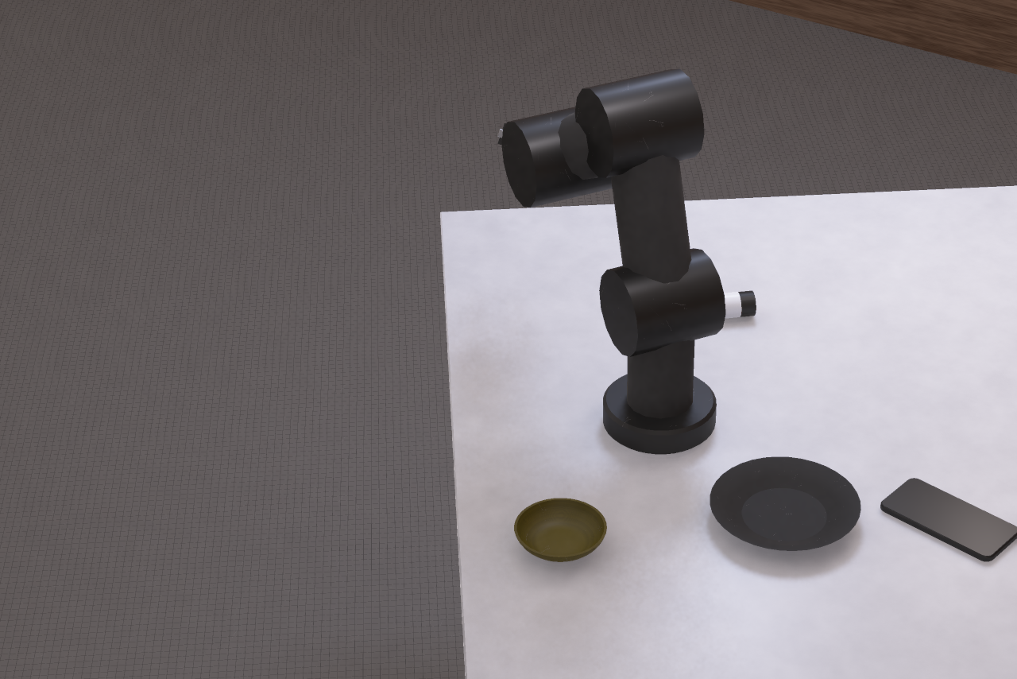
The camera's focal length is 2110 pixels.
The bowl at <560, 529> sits 2.39 meters from the camera.
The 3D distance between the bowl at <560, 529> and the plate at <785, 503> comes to 0.26 meters.
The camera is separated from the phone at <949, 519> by 2.38 meters.
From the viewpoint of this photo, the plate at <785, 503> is 2.42 meters away.
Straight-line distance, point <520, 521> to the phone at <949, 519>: 0.48 meters.
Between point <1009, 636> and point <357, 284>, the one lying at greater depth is point <357, 284>.
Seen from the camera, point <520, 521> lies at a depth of 2.37 meters.
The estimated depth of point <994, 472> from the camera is 2.46 meters.
